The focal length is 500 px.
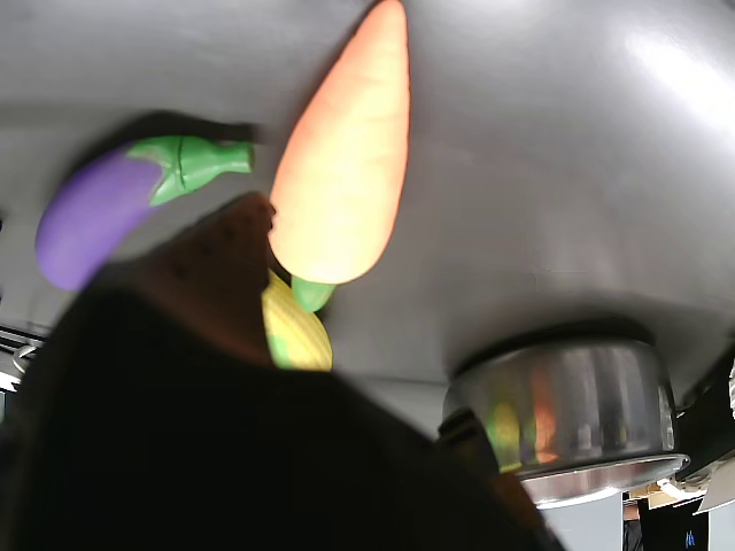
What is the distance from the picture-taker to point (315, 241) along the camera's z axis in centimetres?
17.8

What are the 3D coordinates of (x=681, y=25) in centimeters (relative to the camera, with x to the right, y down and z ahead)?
(11.7, -9.1, 12.2)

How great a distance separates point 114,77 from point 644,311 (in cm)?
33.1

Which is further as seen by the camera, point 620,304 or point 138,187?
point 620,304

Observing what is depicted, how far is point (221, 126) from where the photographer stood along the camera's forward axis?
0.179 meters

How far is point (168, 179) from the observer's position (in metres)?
0.176

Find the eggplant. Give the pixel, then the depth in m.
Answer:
(110, 208), 0.182 m

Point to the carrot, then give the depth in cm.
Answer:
(343,161), 15.8 cm

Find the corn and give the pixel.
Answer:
(294, 333)

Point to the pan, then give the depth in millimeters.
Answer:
[563, 402], 274 millimeters

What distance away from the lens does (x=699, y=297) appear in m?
0.270

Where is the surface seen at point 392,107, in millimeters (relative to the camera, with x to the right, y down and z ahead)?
(11, -53, 147)

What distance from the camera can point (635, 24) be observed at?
0.127 m

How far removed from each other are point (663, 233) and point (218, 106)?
8.83 inches

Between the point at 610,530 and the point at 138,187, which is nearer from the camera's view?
the point at 138,187

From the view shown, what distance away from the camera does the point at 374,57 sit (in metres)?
0.135

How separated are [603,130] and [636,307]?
0.524ft

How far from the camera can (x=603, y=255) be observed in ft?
0.785

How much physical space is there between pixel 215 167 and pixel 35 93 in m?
0.092

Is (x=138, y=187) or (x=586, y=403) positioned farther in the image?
(x=586, y=403)

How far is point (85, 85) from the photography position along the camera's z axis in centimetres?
15.7

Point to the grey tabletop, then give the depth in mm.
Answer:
(550, 195), 206 mm
